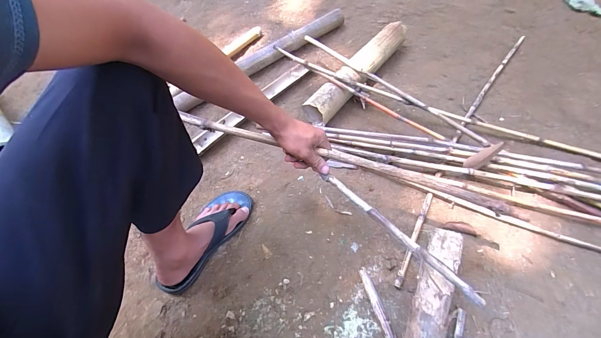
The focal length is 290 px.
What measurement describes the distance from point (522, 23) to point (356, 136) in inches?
33.02

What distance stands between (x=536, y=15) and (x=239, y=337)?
1.473m

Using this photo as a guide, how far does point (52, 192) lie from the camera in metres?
0.335

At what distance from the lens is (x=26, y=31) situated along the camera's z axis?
0.219m

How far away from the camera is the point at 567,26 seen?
3.455 feet

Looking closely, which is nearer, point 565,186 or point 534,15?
point 565,186

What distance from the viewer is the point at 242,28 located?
1179mm

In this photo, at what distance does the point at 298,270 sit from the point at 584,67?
1.119m

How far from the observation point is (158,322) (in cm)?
63.0

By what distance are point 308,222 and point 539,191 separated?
59.5cm

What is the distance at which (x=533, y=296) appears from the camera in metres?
0.624

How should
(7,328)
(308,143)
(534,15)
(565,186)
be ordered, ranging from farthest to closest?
(534,15) → (565,186) → (308,143) → (7,328)

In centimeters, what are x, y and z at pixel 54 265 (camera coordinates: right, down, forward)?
(-29.3, 11.5, 34.3)

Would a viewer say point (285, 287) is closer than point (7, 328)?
No

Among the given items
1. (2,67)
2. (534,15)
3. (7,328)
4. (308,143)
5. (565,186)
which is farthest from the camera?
(534,15)

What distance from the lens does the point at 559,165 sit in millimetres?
719

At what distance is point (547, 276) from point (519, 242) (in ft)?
0.271

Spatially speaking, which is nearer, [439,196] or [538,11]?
[439,196]

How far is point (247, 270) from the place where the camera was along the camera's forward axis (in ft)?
2.239

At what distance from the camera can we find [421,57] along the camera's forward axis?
3.375 ft

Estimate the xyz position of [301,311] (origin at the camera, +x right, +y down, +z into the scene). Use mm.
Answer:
(2, 313, 633)

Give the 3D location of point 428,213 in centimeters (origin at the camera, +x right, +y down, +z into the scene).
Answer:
(32.0, 11.1, 72.2)

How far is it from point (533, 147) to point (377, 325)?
65.9 centimetres
